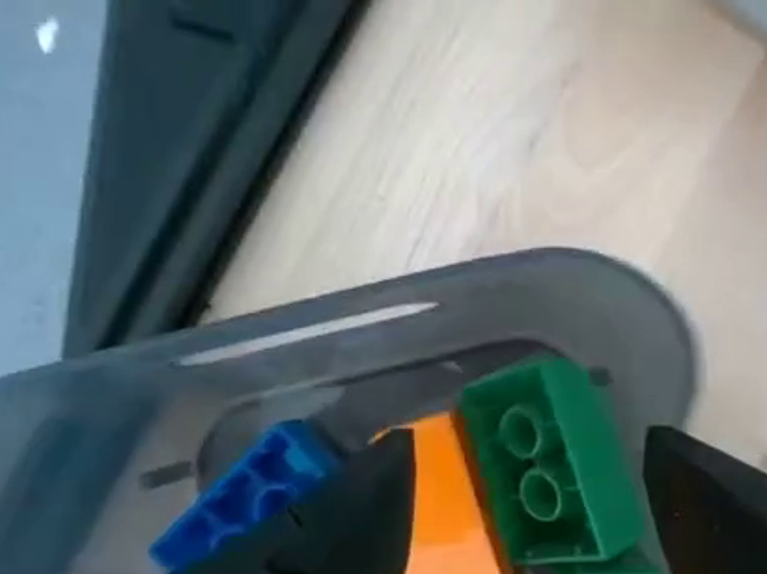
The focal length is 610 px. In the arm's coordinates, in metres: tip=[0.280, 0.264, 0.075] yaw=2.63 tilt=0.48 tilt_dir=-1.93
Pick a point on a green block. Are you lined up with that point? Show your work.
Green block: pixel (549, 464)
Where the gripper would land: (524, 443)
Offset right in the picture ≈ 0.005 m
Offset up in the picture ≈ -0.004 m
Picture right, in the arm's axes = (cos(yaw), sin(yaw)) = (cos(2.63), sin(2.63)) = (-0.872, 0.490)
Picture up, in the arm's axes = (-sin(yaw), cos(yaw)) = (-0.490, -0.872)
Move = offset right × picture right + offset up × picture up = 0.005 × (-0.872, 0.490) + (-0.004) × (-0.490, -0.872) = (-0.002, 0.006) m
New position = tip + move = (0.280, 0.264) + (-0.002, 0.006) = (0.278, 0.270) m
Distance to move = √((-0.002)² + 0.006²) = 0.006 m
Lined up (within 0.02 m)? 0.006 < 0.02, so yes
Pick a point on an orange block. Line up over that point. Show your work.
Orange block: pixel (448, 541)
Where the gripper would land: (524, 443)
Offset right in the picture ≈ -0.016 m
Offset up in the picture ≈ -0.020 m
Picture right, in the arm's axes = (cos(yaw), sin(yaw)) = (cos(2.63), sin(2.63)) = (-0.872, 0.490)
Picture up, in the arm's axes = (-sin(yaw), cos(yaw)) = (-0.490, -0.872)
Move = offset right × picture right + offset up × picture up = -0.016 × (-0.872, 0.490) + (-0.020) × (-0.490, -0.872) = (0.024, 0.010) m
New position = tip + move = (0.280, 0.264) + (0.024, 0.010) = (0.304, 0.274) m
Distance to move = √(0.024² + 0.010²) = 0.026 m
Lined up before moving (within 0.02 m)? 0.026 ≥ 0.02, so no
